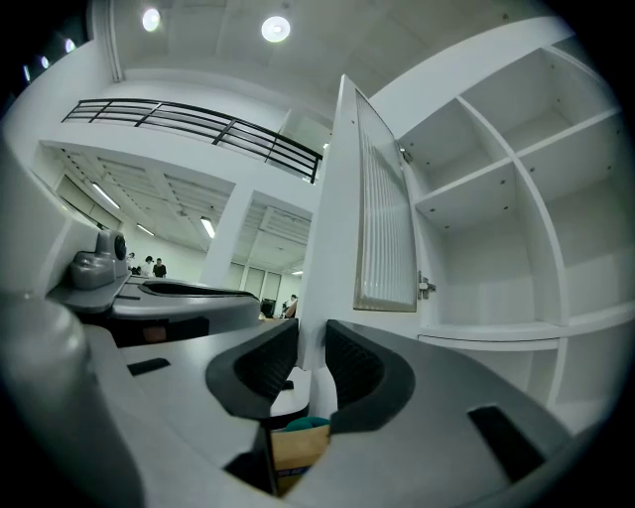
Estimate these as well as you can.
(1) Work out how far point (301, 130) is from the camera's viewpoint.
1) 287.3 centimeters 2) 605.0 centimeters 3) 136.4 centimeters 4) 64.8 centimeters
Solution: 1
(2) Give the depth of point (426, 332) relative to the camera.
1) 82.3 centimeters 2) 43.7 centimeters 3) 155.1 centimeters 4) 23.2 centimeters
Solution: 4
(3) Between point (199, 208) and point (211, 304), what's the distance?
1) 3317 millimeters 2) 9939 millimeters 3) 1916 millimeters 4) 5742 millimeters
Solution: 1
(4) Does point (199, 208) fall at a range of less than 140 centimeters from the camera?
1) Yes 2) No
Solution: 2
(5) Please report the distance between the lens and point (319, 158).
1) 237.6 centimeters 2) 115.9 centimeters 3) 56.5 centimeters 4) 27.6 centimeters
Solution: 1
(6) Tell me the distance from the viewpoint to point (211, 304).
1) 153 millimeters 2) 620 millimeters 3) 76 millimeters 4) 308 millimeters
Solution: 3
